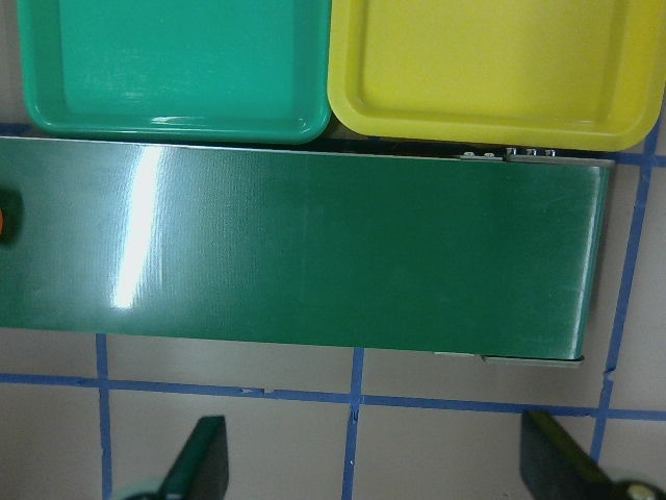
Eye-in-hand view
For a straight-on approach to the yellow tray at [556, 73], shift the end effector 17.2 centimeters to the right and 17.7 centimeters up.
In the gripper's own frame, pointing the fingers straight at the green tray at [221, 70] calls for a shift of 10.9 centimeters to the left and 18.1 centimeters up.
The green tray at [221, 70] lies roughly 34.4 centimeters from the fingertips.
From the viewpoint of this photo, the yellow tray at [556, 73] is 40.3 centimeters away.
